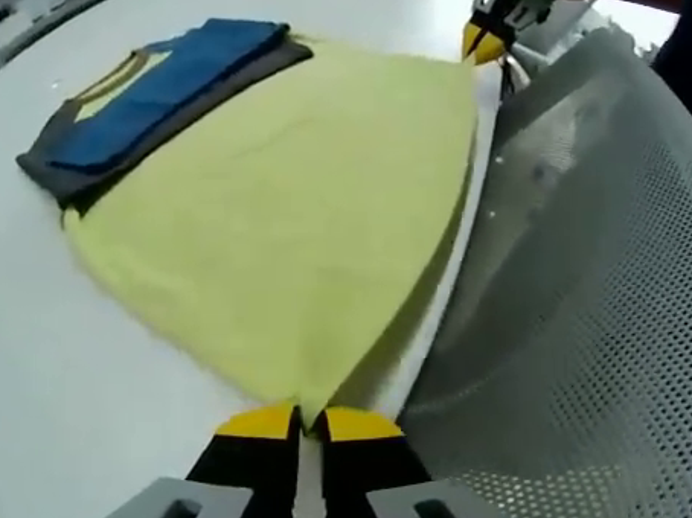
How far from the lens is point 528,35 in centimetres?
67.9

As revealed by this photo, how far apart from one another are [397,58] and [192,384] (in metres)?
0.380

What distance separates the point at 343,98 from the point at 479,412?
0.264 metres

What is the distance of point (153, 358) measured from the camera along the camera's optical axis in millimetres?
146

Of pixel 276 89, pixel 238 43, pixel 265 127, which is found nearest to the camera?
pixel 265 127

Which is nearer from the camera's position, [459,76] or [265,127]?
[265,127]

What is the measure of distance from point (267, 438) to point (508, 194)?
0.224 m

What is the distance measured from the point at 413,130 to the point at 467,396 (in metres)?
0.208

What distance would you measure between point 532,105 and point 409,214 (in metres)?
0.212

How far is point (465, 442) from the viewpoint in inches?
4.80

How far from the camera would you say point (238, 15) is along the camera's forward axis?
389 millimetres

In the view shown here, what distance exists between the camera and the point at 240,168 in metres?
0.207

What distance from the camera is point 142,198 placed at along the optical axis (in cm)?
19.2

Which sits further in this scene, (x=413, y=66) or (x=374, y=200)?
(x=413, y=66)

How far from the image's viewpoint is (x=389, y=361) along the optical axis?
0.163 meters

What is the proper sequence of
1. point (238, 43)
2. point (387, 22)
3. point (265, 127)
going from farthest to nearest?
1. point (387, 22)
2. point (238, 43)
3. point (265, 127)

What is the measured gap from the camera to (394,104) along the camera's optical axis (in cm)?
27.1

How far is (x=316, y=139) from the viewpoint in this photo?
0.236 metres

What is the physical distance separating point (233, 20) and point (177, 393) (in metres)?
0.445

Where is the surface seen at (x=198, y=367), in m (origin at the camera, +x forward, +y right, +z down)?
(0.148, -0.075, 0.057)

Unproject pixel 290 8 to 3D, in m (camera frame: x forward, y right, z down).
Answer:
(0.414, -0.079, -0.418)

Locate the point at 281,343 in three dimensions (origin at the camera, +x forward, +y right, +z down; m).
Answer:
(0.152, -0.031, 0.041)

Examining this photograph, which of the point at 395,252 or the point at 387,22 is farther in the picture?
the point at 387,22
